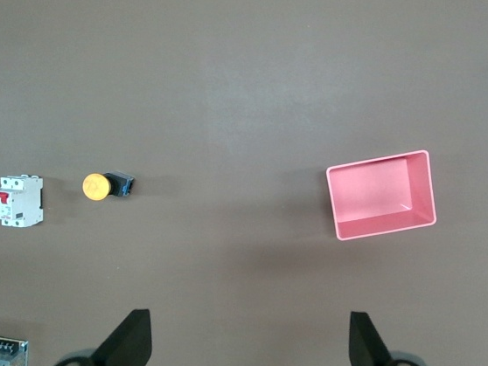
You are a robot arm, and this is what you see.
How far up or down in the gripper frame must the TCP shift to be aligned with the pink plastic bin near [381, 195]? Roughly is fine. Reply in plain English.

In the eye-in-hand camera, the up/down gap between the gripper's aim and the pink plastic bin near [381, 195] is 2 cm up.

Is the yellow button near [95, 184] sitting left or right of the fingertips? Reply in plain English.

Relative to the gripper, the yellow button near [95, 184] is on the left.

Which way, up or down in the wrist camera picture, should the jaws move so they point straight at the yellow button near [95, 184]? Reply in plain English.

For the fingers to point right at the yellow button near [95, 184], the wrist-cam view says move up.

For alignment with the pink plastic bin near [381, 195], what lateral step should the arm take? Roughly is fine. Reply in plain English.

Measured sideways from the fingers, the position of the pink plastic bin near [381, 195] is 18 cm to the right.

